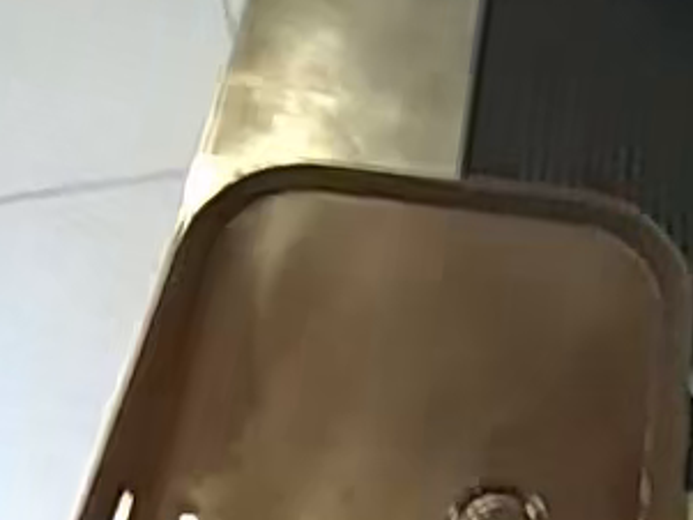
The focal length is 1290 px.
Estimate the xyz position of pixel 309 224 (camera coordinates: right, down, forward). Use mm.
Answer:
(-23, -22, 819)

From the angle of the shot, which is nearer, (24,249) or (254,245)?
(254,245)

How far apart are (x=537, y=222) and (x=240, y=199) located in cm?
19.1

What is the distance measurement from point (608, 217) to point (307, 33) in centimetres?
27.3

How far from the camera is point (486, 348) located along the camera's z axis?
79.1cm

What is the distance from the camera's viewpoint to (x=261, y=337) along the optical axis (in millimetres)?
835

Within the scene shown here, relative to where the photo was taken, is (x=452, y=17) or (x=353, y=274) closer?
(x=353, y=274)

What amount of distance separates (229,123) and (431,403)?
0.23 meters

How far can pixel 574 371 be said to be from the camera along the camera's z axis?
76.9 centimetres

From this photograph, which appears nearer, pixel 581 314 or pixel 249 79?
pixel 581 314

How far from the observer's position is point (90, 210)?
187.1 centimetres

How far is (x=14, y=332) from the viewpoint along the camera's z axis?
6.404 ft

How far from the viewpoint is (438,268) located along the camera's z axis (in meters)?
0.80

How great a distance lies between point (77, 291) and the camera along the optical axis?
6.275ft

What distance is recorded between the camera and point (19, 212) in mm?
1879

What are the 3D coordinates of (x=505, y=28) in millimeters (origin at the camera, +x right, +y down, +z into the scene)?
(122, -177, 986)

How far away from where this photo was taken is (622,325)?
0.76m

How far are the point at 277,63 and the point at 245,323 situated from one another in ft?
0.61

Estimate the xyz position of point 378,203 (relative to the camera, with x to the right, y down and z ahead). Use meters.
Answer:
(0.020, -0.035, 0.806)

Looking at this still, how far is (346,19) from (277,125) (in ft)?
0.46

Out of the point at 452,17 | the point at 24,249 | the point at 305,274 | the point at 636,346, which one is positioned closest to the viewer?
the point at 636,346

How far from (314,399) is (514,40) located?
0.34 metres

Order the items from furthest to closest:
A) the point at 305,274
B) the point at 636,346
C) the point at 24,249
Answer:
the point at 24,249 > the point at 305,274 > the point at 636,346
